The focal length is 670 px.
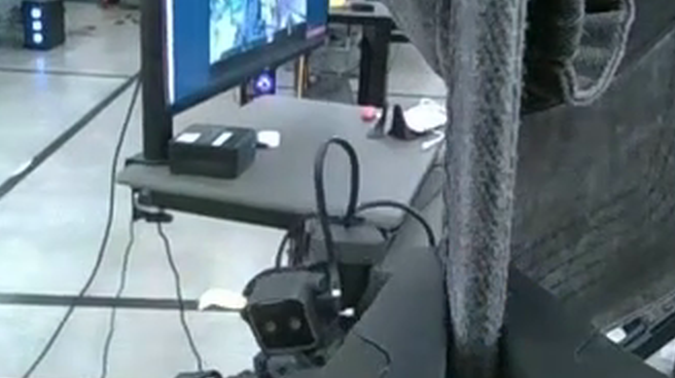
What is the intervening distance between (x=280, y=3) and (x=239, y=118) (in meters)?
0.245

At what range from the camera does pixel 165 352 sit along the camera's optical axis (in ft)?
7.360

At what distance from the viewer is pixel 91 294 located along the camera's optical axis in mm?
2558

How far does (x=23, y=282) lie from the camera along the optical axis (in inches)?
102.98

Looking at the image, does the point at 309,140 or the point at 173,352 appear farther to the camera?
the point at 173,352

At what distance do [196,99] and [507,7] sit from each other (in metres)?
1.024

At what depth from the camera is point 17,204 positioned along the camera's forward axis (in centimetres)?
325.8

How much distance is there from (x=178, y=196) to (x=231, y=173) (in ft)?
0.288

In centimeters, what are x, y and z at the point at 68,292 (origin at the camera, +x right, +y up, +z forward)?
(-98.8, -38.1, 255.2)

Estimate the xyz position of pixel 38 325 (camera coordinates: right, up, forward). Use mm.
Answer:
(-1019, -464, 2369)

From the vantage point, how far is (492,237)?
0.076 metres

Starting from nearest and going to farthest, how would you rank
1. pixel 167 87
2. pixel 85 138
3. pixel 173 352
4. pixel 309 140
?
pixel 167 87 → pixel 309 140 → pixel 173 352 → pixel 85 138

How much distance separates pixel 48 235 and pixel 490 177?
317.8cm

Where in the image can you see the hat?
(624, 25)

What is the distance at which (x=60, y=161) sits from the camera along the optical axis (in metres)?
3.810

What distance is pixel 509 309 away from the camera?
3.17 inches

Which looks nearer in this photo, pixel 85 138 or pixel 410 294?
pixel 410 294

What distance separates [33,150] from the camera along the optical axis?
3.898m
